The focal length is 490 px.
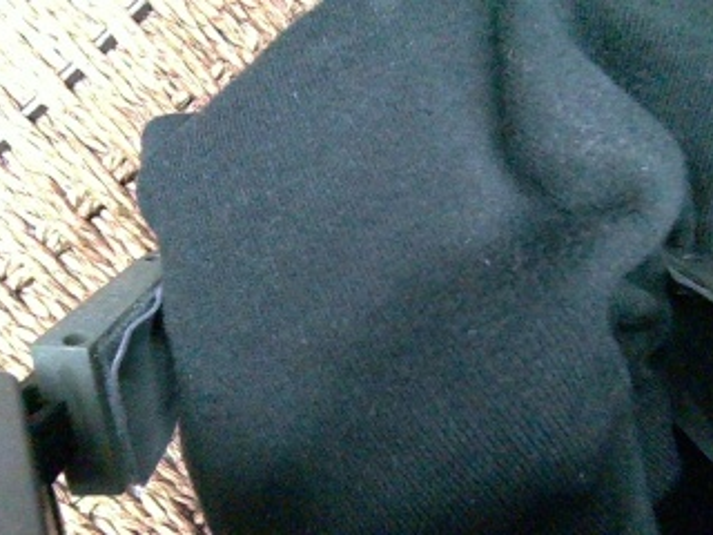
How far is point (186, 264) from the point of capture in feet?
0.25

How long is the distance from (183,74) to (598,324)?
107mm

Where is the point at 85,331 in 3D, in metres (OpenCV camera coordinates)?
(-0.038, 0.009, 0.070)

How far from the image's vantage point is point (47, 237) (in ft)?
0.39

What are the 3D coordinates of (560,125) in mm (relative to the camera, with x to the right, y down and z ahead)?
(30, -21, 70)

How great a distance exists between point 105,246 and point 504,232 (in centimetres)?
9.7

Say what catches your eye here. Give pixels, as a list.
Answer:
- black cloth (415, 201)

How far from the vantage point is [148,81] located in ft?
0.39

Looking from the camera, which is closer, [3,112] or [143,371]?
[143,371]

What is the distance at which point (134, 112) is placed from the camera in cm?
11.9

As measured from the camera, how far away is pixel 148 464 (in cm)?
7.9

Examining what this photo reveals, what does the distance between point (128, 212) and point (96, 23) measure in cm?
4.4

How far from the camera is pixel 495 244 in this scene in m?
0.07

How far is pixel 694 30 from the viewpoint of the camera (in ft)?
0.24

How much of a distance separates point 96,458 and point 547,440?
63 mm

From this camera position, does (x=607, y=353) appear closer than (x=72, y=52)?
Yes

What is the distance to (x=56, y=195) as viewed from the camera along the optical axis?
0.391 ft
